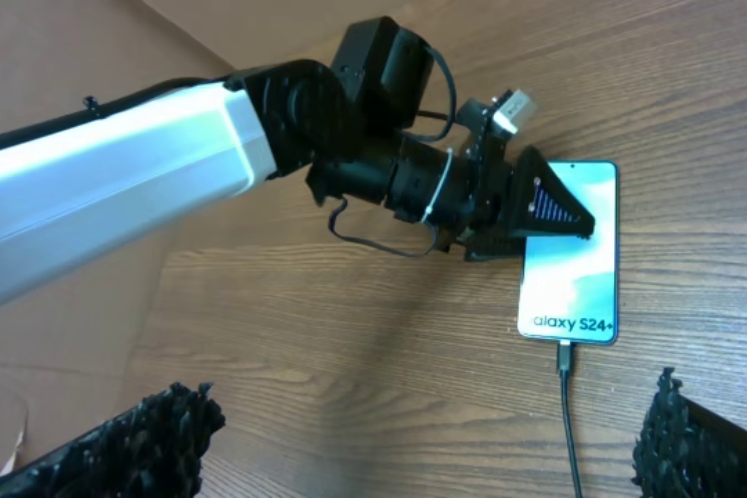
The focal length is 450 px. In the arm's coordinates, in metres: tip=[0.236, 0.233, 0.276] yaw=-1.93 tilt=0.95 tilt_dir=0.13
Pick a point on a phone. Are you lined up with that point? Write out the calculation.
Phone: at (567, 310)
Going straight down, the gripper lands at: (649, 421)
Offset right in the image ≈ -0.048 m
Offset up in the image ≈ 0.086 m
Image right, in the arm's axes = (cos(yaw), sin(yaw)) = (cos(-1.93), sin(-1.93)) = (-0.352, -0.936)
Image up, in the arm's axes = (-sin(yaw), cos(yaw)) = (0.936, -0.352)
Move = offset right × image right + offset up × image up = -0.048 × (-0.352, -0.936) + 0.086 × (0.936, -0.352) = (0.097, 0.015) m
Goal = tip + move = (0.236, 0.233) + (0.097, 0.015) = (0.333, 0.248) m
Length of the move = √(0.097² + 0.015²) = 0.098 m
Lined up (within 0.02 m)? 0.098 ≥ 0.02, so no
